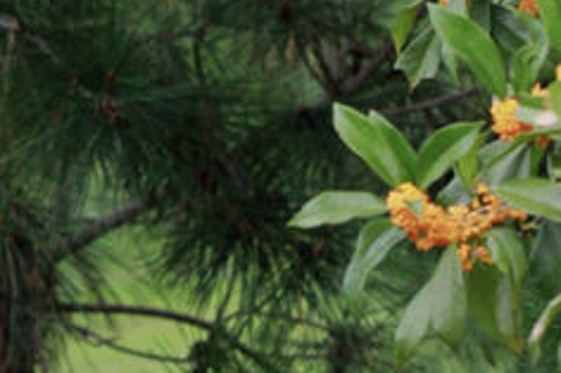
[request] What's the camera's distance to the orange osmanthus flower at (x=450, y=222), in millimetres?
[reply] 1484 mm from the camera.
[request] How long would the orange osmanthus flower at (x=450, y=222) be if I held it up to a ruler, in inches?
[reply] I make the orange osmanthus flower at (x=450, y=222) about 2.3 in.
